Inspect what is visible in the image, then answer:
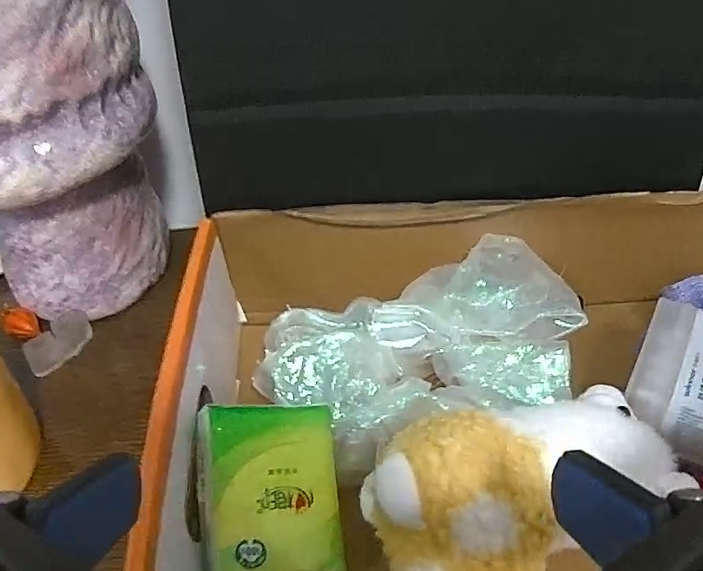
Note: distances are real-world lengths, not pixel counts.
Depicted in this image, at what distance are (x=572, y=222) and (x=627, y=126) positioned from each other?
0.056m

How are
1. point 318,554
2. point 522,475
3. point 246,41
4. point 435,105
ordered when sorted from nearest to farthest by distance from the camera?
1. point 522,475
2. point 318,554
3. point 246,41
4. point 435,105

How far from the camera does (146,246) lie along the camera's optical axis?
369 millimetres

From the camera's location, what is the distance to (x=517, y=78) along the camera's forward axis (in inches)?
10.52

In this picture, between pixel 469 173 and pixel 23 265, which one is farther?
pixel 23 265

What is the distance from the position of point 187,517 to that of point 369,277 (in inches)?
6.16

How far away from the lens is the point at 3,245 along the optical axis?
33.6 cm

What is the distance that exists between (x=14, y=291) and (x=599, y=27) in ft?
1.145

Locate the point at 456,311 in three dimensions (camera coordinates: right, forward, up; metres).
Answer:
(0.045, 0.274, -0.011)

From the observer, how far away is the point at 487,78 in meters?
0.268

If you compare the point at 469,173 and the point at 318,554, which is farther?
the point at 469,173

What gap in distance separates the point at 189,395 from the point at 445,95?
0.540 feet

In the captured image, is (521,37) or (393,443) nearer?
(393,443)

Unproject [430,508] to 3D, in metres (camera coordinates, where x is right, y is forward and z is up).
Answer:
(0.024, 0.188, -0.067)

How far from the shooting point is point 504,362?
0.252 meters

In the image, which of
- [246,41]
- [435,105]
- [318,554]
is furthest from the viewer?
[435,105]

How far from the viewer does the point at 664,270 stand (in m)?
0.329

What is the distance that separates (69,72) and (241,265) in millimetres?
127

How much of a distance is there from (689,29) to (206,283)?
0.810 ft

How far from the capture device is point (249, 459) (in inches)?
9.23

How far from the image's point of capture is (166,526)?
0.194 metres

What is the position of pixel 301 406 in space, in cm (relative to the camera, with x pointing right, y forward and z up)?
(-1.9, 24.6, -4.6)

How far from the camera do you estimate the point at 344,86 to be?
0.883 ft
